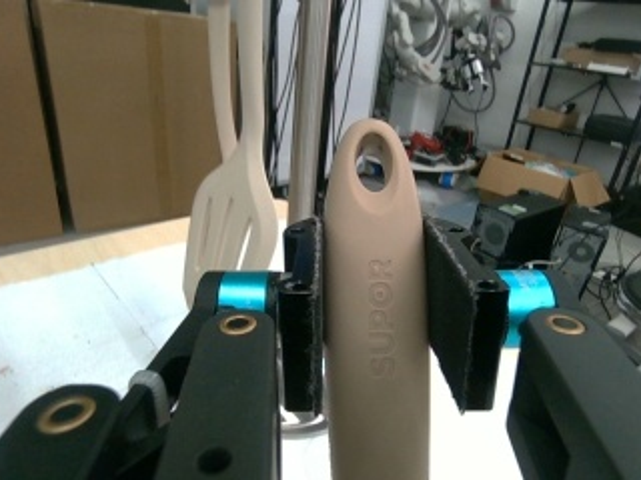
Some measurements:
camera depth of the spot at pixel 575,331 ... 64 millimeters
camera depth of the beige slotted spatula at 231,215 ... 270 millimeters
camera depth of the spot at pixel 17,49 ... 1521 millimeters
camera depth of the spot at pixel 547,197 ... 1776 millimeters
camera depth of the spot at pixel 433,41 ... 2757 millimeters
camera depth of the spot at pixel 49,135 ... 1721 millimeters
